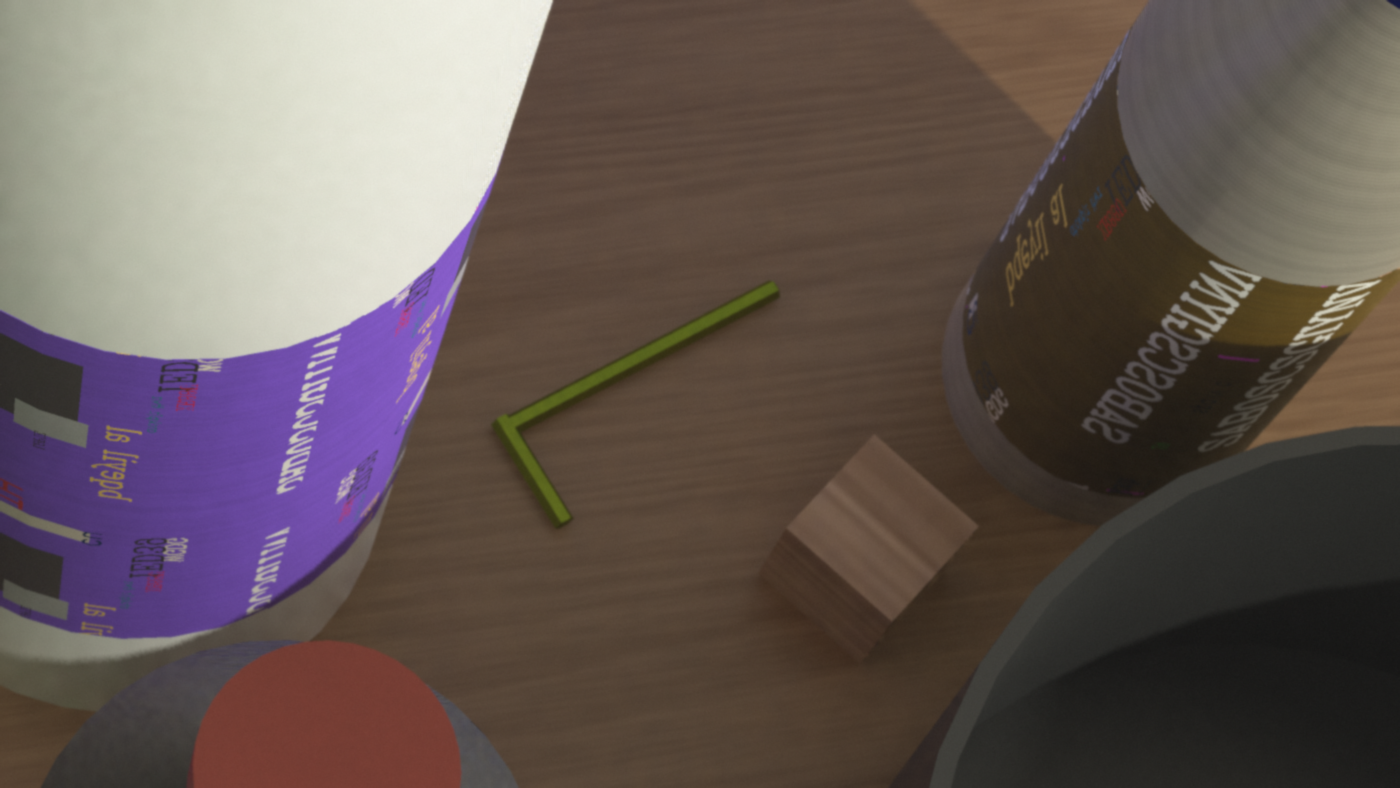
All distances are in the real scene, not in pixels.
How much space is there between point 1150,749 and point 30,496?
0.683ft

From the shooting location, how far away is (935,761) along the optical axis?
0.540 m

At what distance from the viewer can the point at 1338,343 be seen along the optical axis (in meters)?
0.603

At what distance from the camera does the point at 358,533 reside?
59.4cm

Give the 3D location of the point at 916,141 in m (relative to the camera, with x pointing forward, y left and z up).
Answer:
(0.686, -0.039, 0.045)

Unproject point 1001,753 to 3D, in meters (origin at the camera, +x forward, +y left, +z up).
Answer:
(0.639, -0.050, -0.060)

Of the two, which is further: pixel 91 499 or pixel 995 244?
pixel 995 244

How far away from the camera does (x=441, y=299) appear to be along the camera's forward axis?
514mm

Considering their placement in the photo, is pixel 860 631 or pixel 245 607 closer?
pixel 245 607

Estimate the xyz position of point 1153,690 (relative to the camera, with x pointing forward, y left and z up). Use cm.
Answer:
(64.8, -7.7, -5.0)

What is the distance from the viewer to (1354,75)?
20.85 inches

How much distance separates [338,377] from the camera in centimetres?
50.3

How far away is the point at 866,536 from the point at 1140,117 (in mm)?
101

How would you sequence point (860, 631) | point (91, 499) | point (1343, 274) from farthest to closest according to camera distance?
point (860, 631) → point (1343, 274) → point (91, 499)

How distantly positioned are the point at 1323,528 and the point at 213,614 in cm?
17.4

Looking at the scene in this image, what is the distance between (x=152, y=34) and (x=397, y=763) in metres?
0.087

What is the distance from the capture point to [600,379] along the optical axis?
654mm

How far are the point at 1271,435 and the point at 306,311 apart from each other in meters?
0.254

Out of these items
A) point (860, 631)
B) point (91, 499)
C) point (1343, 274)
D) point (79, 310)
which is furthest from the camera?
point (860, 631)

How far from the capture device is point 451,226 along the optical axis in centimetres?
48.3

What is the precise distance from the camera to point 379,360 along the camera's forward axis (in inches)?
20.01
